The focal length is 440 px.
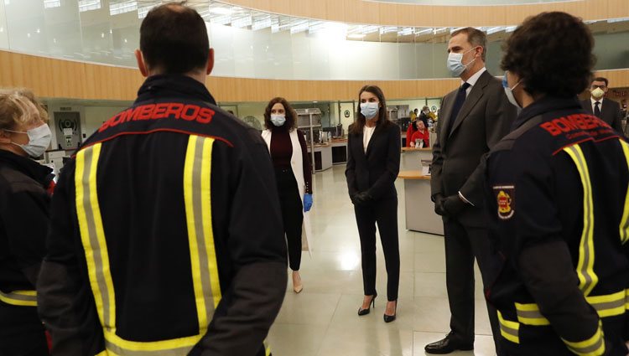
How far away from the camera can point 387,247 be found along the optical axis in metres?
3.40

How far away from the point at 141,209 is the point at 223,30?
12.0 meters

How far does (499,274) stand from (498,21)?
19.2m

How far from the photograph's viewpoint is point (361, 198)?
335cm

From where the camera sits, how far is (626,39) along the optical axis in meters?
18.0

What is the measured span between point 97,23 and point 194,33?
8.76m

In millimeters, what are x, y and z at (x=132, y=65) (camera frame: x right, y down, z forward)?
(-4061, -2514, 9844)

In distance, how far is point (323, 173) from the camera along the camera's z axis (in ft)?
44.3

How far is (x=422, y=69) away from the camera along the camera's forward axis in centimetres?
1805

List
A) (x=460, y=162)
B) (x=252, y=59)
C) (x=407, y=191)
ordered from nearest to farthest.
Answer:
(x=460, y=162) → (x=407, y=191) → (x=252, y=59)

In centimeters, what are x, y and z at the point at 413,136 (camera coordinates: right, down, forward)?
(216, -90, 963)

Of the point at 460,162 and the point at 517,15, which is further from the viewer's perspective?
the point at 517,15

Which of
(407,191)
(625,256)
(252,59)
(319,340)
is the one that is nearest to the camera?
(625,256)

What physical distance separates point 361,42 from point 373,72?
1234 mm

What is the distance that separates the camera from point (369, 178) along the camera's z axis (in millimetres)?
3420

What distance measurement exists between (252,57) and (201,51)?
12.9 meters

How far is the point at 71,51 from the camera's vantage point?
318 inches

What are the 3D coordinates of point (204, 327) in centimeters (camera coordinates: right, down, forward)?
(-28, 38, 111)

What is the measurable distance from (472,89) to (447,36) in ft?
54.3

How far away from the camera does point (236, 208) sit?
42.1 inches

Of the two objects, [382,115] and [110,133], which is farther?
[382,115]

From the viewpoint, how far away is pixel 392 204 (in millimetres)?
3400
